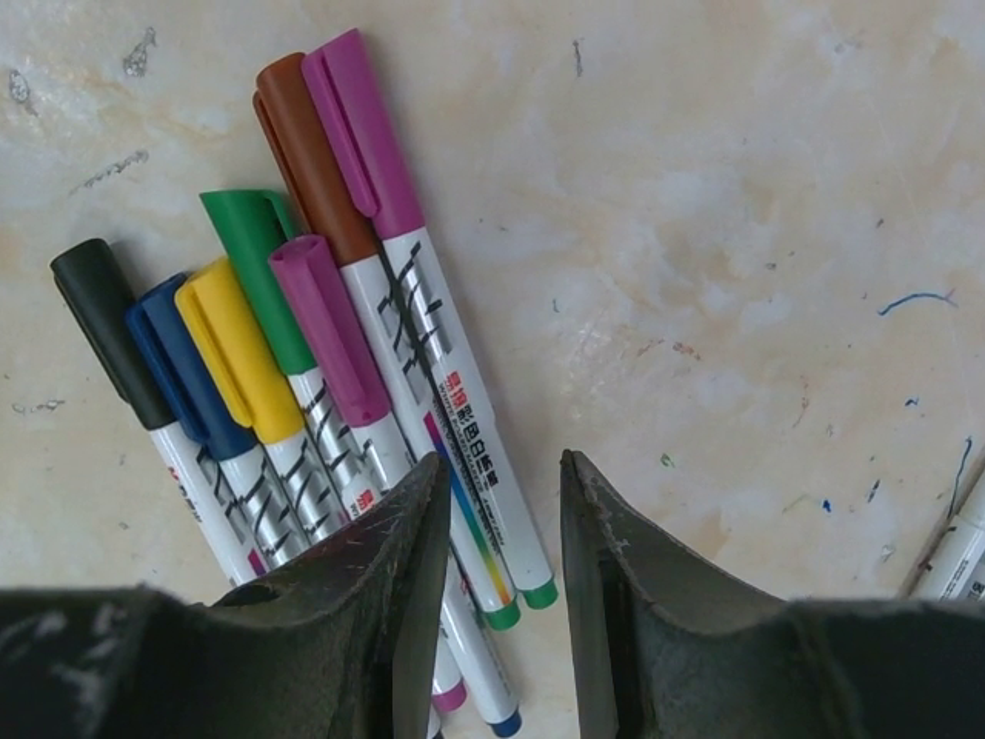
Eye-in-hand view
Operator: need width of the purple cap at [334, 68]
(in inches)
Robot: 0.5 inches
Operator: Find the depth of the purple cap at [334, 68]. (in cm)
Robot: 12.9 centimetres
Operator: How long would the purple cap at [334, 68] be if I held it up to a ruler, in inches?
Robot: 1.5 inches
